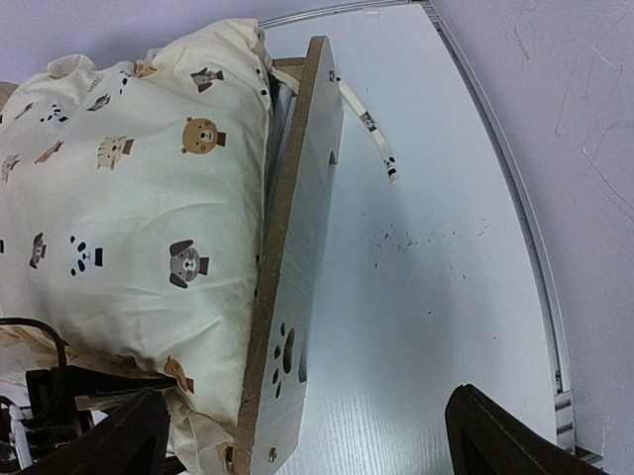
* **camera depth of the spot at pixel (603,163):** 21.2 cm
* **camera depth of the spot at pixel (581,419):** 25.4 cm
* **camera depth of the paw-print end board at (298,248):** 24.6 cm
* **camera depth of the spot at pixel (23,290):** 21.2 cm
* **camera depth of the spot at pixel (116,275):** 20.3 cm
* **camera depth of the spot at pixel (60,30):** 43.9 cm
